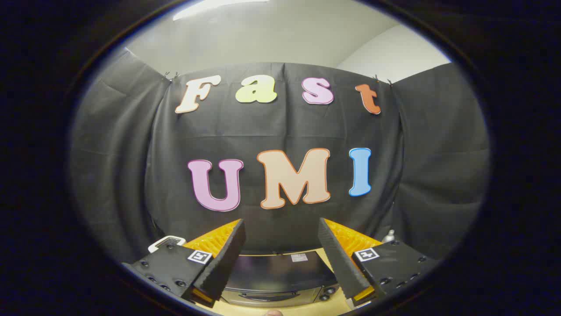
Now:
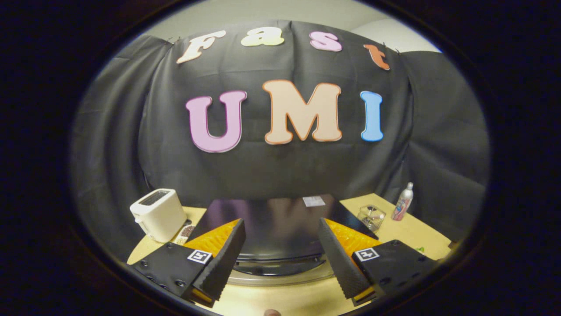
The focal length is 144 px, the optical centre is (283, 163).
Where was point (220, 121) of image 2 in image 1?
[220, 185]
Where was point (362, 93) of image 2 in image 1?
[351, 151]
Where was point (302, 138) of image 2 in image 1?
[294, 202]
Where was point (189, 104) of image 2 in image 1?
[191, 165]
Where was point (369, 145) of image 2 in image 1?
[357, 199]
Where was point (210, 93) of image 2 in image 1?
[209, 157]
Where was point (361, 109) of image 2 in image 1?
[349, 168]
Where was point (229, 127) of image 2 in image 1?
[229, 192]
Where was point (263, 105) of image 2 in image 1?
[258, 174]
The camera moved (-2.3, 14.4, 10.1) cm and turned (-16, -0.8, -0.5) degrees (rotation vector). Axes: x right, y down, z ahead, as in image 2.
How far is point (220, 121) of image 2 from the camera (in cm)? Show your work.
Match in image 1: (220, 185)
Lens distortion: too large to triangulate
Estimated depth ~ 54.9 cm
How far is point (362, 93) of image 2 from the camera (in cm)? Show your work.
Match in image 1: (351, 151)
Lens distortion: too large to triangulate
Estimated depth ~ 61.0 cm
